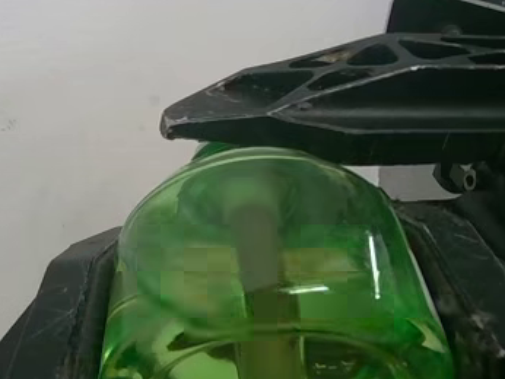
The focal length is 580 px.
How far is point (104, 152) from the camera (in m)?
0.395
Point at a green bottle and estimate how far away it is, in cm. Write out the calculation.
Location: (276, 353)
Edge pixels: (108, 315), (435, 315)
Apparent size = 435 − 108 = 327 px
Actual size ≈ 4.0 cm
Distance from the camera = focal length × actual size ÷ apparent size = 580 × 4.0 ÷ 327 = 7.1 cm
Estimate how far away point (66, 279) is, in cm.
7.7
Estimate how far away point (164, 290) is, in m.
0.071
